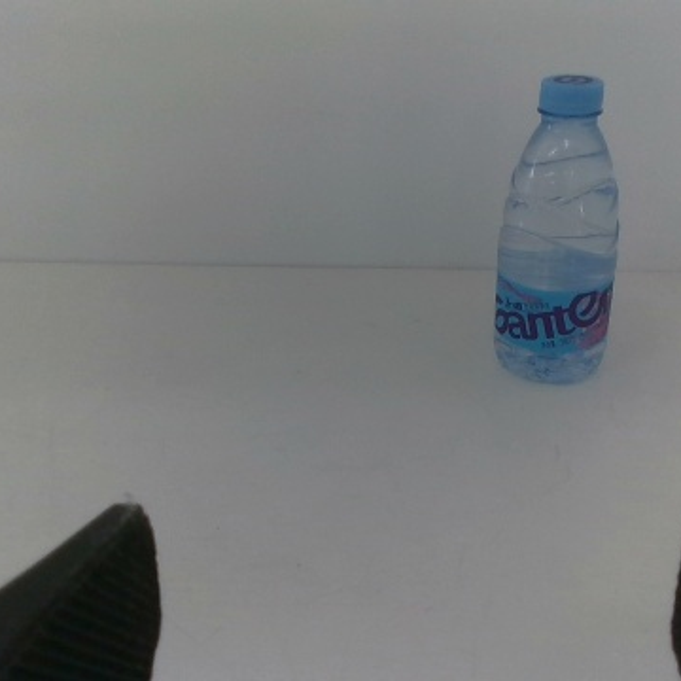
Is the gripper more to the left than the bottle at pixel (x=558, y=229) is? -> yes
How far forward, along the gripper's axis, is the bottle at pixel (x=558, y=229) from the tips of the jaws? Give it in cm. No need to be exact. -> 34 centimeters
